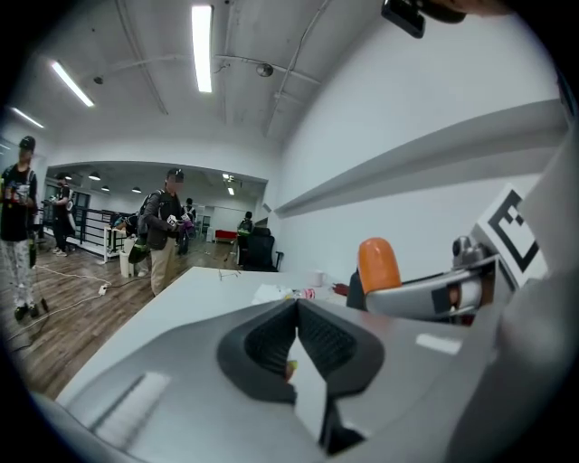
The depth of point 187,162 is seven feet.
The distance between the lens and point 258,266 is seven feet.
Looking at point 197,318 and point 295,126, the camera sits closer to point 197,318.
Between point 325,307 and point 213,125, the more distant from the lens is point 213,125.
